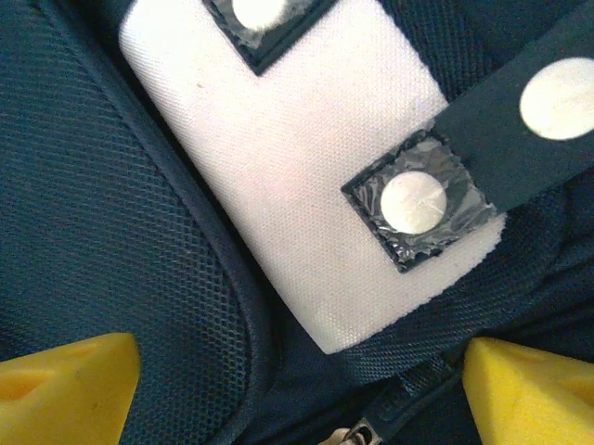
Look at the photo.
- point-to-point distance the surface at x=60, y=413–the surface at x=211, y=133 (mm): 67
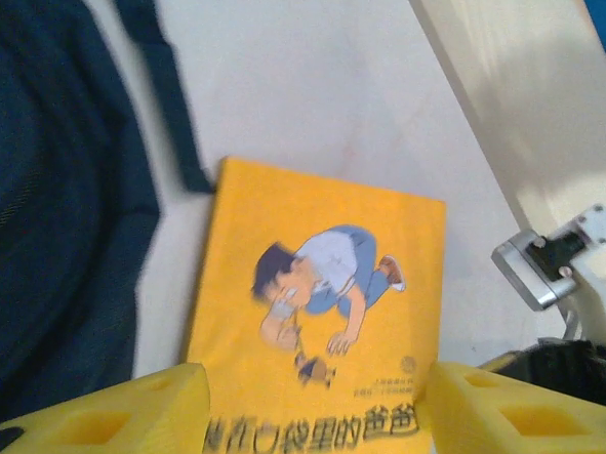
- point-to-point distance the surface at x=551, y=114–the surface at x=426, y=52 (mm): 161
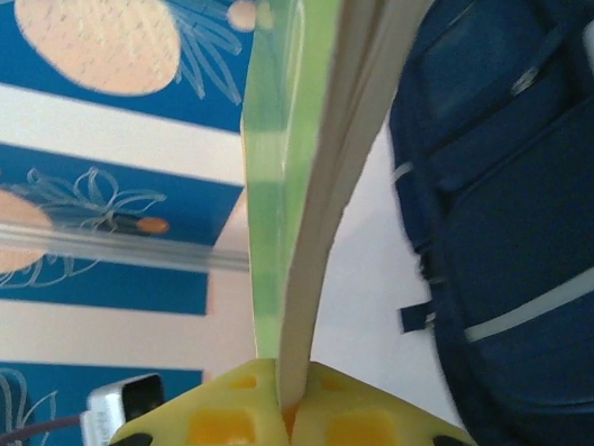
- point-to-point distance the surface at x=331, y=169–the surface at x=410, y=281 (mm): 446
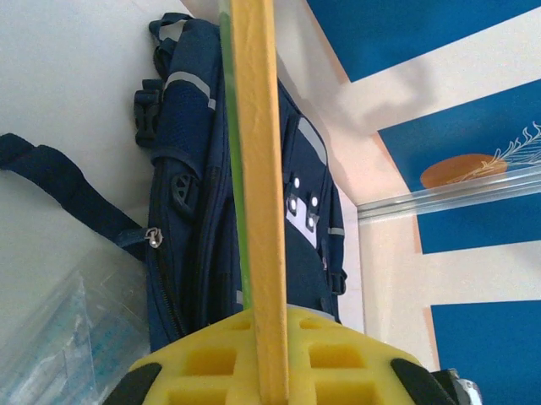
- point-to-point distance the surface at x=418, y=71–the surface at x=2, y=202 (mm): 499
